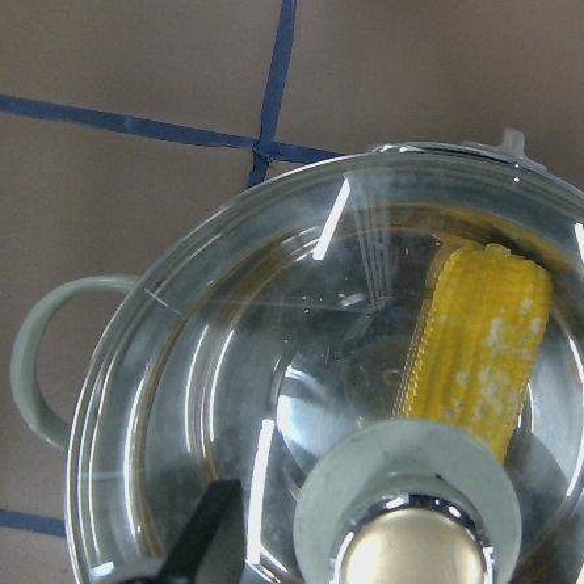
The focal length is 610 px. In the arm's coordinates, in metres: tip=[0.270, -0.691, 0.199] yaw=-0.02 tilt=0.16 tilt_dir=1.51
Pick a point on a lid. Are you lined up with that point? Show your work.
Lid: pixel (255, 348)
Where the gripper would land: (424, 488)
Offset right in the picture ≈ -0.067 m
Offset up in the picture ≈ 0.030 m
Picture right, in the arm's axes = (cos(yaw), sin(yaw)) = (cos(-0.02), sin(-0.02)) = (1.000, -0.020)
Picture up, in the arm's axes = (-sin(yaw), cos(yaw)) = (0.020, 1.000)
Move = offset right * picture right + offset up * picture up = -0.067 * (1.000, -0.020) + 0.030 * (0.020, 1.000) = (-0.066, 0.031) m
New position = tip + move = (0.270, -0.691) + (-0.066, 0.031) = (0.204, -0.660) m
Distance to move = sqrt((-0.066)^2 + 0.031^2) = 0.073 m
Lined up (within 0.02 m)? 0.073 >= 0.02, so no
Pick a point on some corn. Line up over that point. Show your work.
Corn: pixel (477, 341)
Where the gripper would land: (424, 488)
Offset right in the picture ≈ 0.030 m
Offset up in the picture ≈ 0.031 m
Picture right, in the arm's axes = (cos(yaw), sin(yaw)) = (cos(-0.02), sin(-0.02)) = (1.000, -0.020)
Picture up, in the arm's axes = (-sin(yaw), cos(yaw)) = (0.020, 1.000)
Move = offset right * picture right + offset up * picture up = 0.030 * (1.000, -0.020) + 0.031 * (0.020, 1.000) = (0.031, 0.030) m
New position = tip + move = (0.270, -0.691) + (0.031, 0.030) = (0.301, -0.661) m
Distance to move = sqrt(0.031^2 + 0.030^2) = 0.043 m
Lined up to begin with (within 0.02 m)? 0.043 >= 0.02, so no
